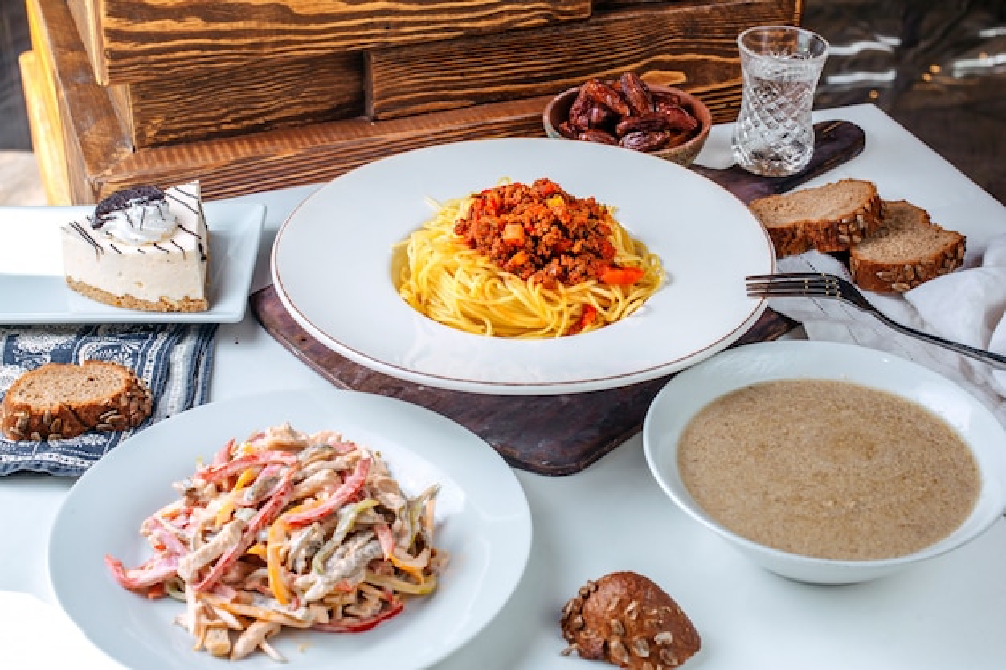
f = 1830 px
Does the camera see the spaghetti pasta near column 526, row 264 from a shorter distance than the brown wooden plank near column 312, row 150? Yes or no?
yes
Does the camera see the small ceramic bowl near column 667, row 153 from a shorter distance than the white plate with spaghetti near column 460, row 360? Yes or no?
no
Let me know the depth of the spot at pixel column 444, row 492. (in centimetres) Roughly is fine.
95 centimetres
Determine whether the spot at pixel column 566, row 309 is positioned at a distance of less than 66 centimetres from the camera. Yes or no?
no
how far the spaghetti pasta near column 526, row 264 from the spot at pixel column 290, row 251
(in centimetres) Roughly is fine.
14 centimetres
